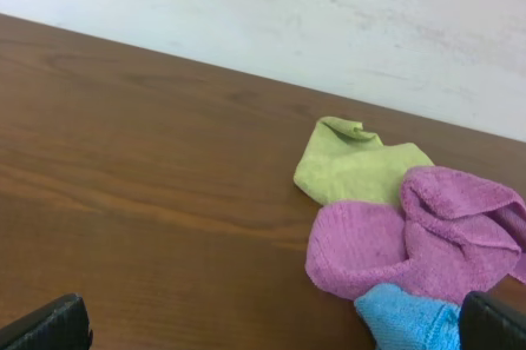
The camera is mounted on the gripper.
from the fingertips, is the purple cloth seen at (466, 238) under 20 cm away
no
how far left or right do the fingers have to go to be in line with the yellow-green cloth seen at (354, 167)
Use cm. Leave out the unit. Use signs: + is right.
8.8
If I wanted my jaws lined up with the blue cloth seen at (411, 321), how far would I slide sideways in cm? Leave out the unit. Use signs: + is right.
8.5
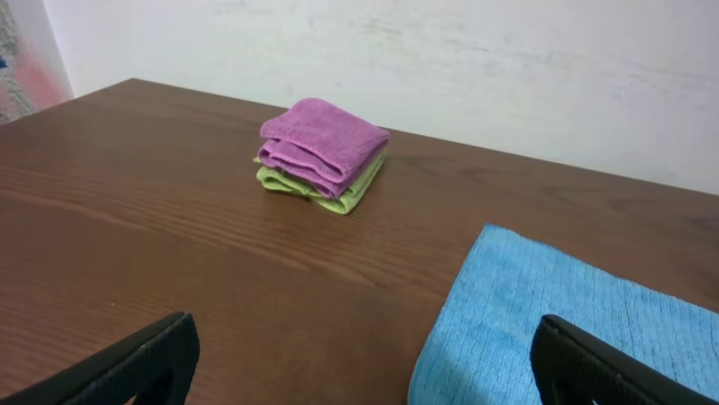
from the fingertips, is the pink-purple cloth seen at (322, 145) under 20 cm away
no
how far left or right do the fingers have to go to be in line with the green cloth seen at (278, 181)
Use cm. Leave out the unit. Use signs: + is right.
-9.6
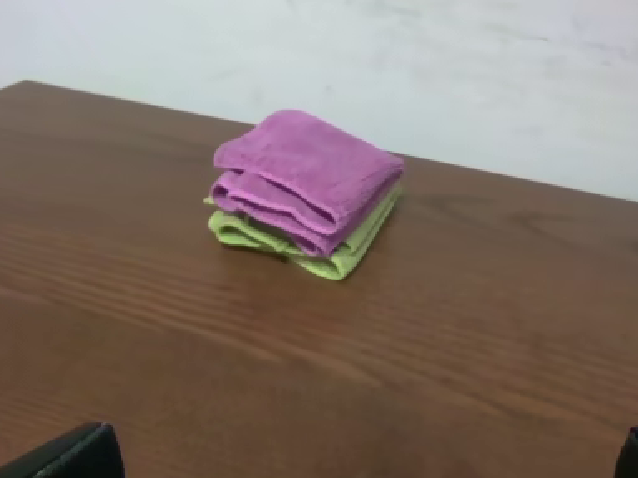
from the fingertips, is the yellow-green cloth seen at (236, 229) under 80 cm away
yes
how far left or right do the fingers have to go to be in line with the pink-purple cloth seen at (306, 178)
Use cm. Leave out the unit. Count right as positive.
-4.2
